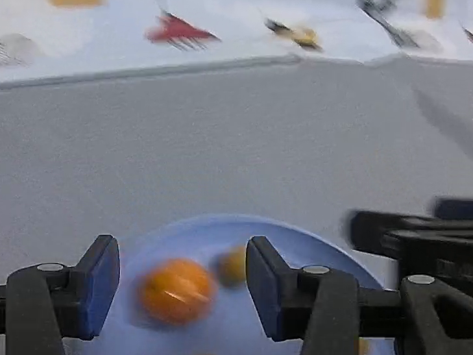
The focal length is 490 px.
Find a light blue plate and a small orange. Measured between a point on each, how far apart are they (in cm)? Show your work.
Light blue plate: pixel (134, 348), depth ≈ 24.3 cm
Small orange: pixel (178, 292), depth ≈ 24.8 cm
Difference in the image plane ≈ 4.0 cm
Depth difference = 24.8 - 24.3 = 0.5 cm
Straight-line distance = √(difference in the image plane² + depth difference²) = √(4.0² + 0.5²) = 4.0 cm
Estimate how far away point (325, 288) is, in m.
0.096
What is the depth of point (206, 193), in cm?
35.0
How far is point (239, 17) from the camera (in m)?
0.571
